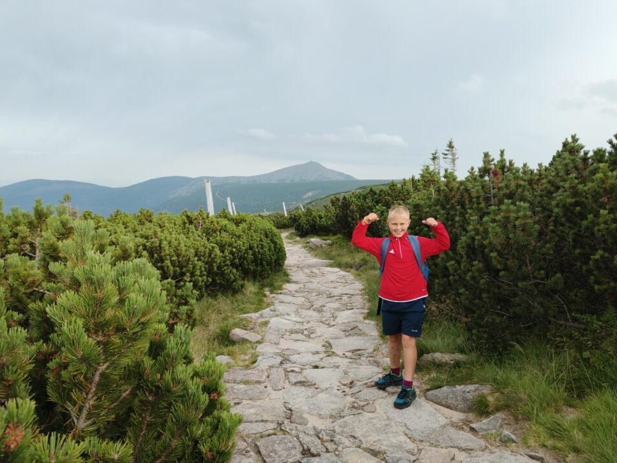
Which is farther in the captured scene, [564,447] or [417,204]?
[417,204]

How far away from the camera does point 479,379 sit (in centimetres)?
366

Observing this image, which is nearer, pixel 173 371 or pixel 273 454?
pixel 173 371

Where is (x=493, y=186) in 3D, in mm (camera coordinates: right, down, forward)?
(2237, -543, 4558)

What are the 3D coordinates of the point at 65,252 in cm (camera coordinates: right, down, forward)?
(-137, 12, 210)

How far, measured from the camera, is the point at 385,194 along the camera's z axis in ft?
43.1

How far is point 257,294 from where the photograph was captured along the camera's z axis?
8101 millimetres

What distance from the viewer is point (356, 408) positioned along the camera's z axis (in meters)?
3.64

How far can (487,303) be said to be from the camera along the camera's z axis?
395cm

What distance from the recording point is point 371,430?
3242 millimetres

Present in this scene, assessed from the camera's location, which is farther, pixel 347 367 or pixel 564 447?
pixel 347 367

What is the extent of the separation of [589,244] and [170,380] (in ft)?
11.8

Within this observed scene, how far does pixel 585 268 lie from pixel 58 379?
13.0ft

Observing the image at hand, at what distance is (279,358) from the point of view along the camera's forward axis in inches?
196

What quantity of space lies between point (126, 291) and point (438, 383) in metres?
3.35

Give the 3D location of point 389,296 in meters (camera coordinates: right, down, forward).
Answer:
(0.80, 0.64, 3.72)

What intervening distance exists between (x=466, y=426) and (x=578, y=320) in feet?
5.04

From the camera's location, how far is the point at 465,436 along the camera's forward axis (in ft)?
10.0

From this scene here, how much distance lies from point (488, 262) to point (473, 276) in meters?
0.21

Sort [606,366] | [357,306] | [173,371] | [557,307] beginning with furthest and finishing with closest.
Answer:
[357,306], [557,307], [606,366], [173,371]

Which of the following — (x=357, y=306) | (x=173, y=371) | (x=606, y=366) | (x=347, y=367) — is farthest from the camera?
(x=357, y=306)

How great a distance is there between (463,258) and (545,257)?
775mm

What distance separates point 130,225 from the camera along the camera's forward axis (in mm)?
6820
